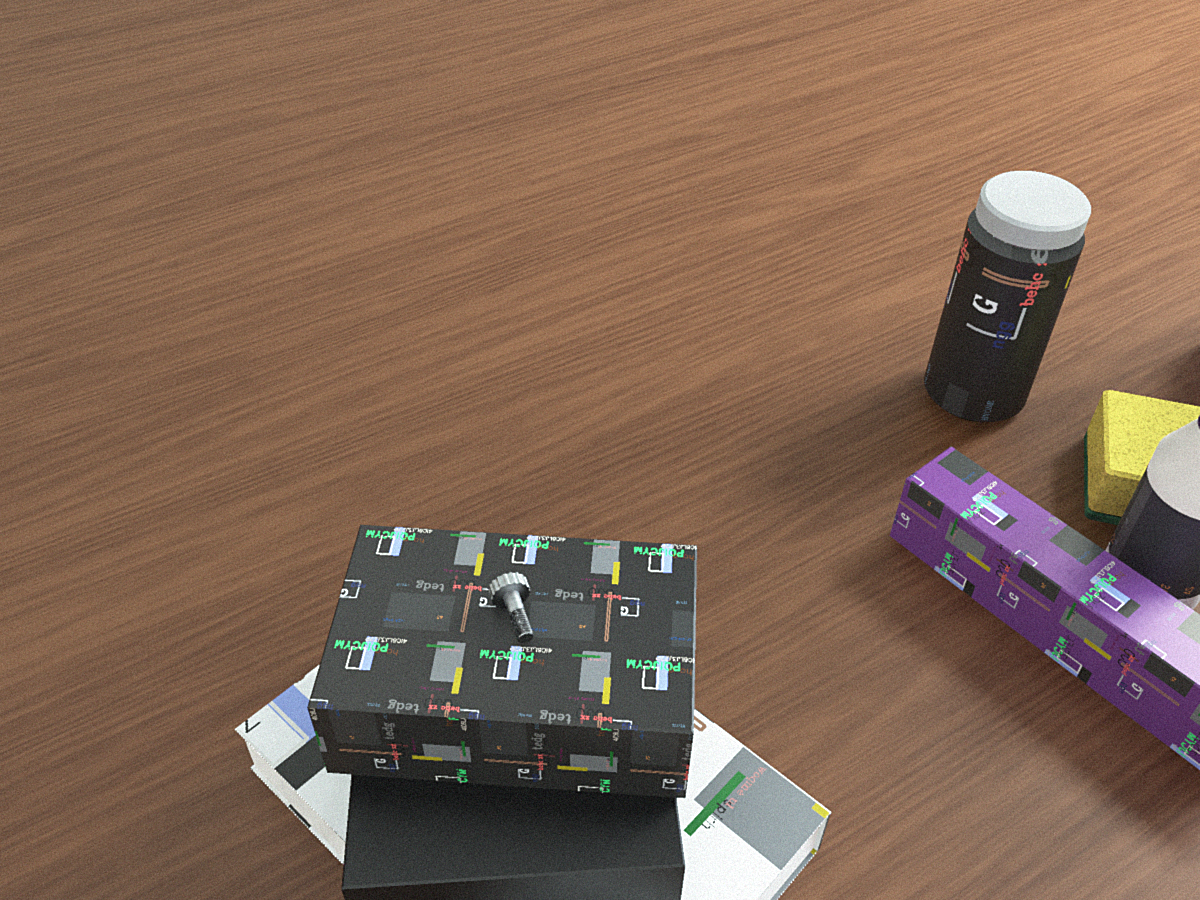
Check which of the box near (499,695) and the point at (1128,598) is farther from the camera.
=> The point at (1128,598)
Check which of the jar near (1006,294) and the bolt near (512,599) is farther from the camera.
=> The jar
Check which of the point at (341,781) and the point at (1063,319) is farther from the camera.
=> The point at (1063,319)
